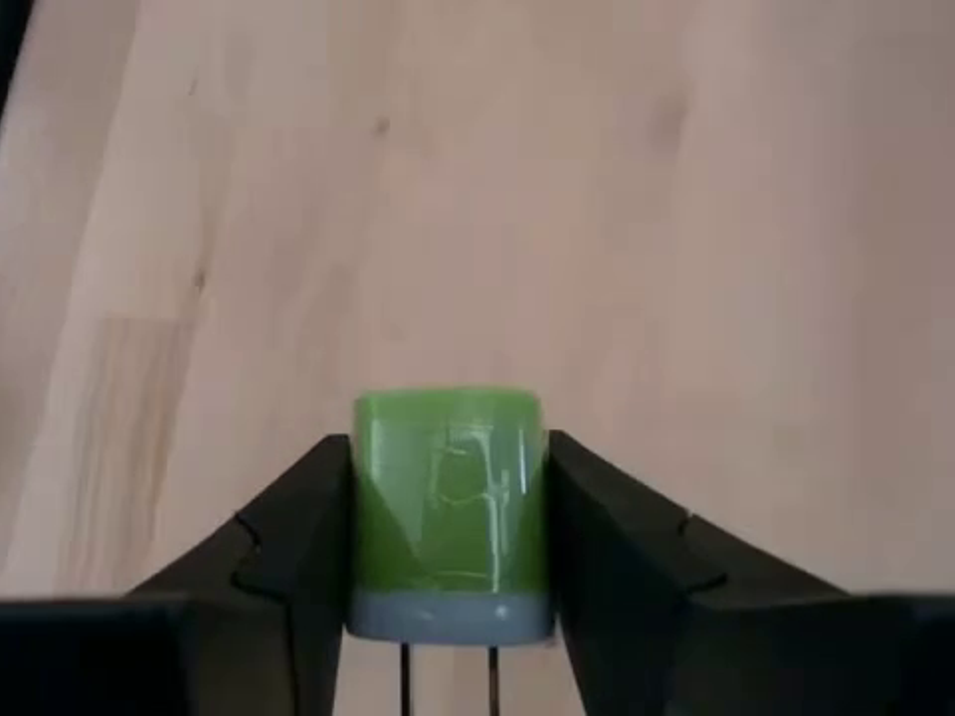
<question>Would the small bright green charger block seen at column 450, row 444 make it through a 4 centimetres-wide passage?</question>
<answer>Yes</answer>
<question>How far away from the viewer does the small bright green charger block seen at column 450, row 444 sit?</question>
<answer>The range from the camera to the small bright green charger block seen at column 450, row 444 is 8.5 centimetres.</answer>
